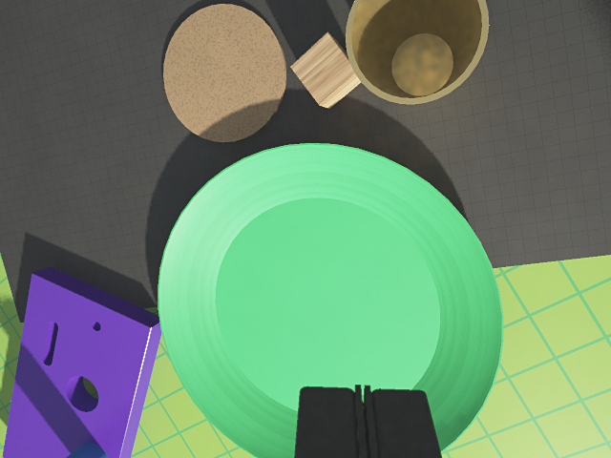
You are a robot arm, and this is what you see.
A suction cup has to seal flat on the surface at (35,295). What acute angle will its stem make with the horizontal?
90°
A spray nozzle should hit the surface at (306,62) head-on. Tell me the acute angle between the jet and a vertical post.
0°
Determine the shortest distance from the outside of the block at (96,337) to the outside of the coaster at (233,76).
0.165 metres
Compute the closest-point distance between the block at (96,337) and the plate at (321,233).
0.012 metres
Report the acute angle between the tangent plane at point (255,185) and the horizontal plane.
28°
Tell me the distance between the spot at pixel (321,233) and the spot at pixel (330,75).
0.117 metres
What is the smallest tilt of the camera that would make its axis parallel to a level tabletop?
71°
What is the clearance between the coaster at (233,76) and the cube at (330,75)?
0.013 metres
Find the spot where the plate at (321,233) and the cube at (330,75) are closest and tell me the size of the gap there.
0.025 metres
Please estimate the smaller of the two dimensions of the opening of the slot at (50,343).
0.011 metres
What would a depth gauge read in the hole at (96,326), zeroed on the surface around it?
0.005 metres
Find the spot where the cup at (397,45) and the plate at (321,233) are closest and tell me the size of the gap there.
0.039 metres
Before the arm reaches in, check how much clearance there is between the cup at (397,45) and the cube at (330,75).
0.013 metres
